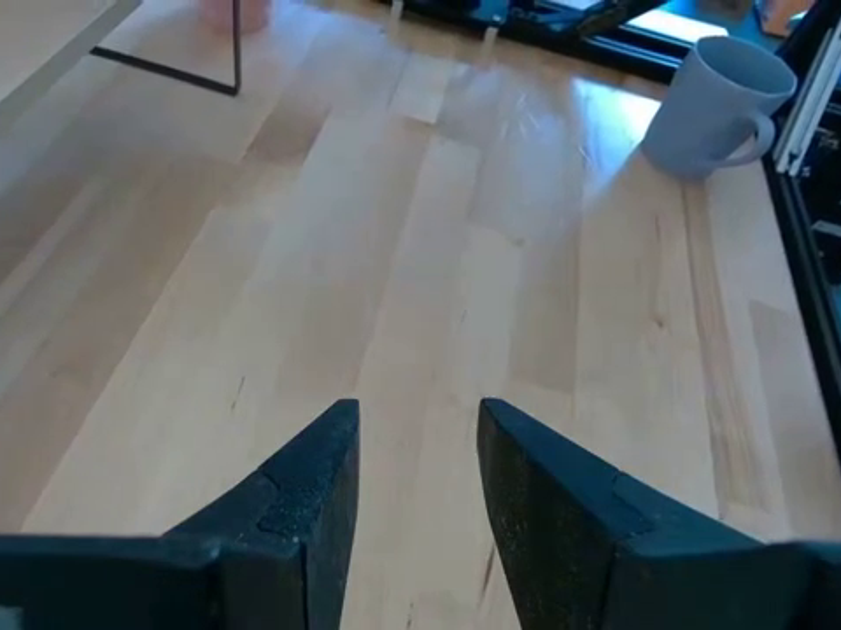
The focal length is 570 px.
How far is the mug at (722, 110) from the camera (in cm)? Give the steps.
True size ≈ 12.6 cm
Endpoints: (688, 177), (756, 45)
Apparent size = sqrt((756 - 688)^2 + (177 - 45)^2) = 148 px
Distance from the camera = focal length * true size / apparent size = 570 * 12.6 / 148 = 48.5 cm
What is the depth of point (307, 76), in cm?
53.5
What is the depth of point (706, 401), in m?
0.395
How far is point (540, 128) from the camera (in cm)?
54.5
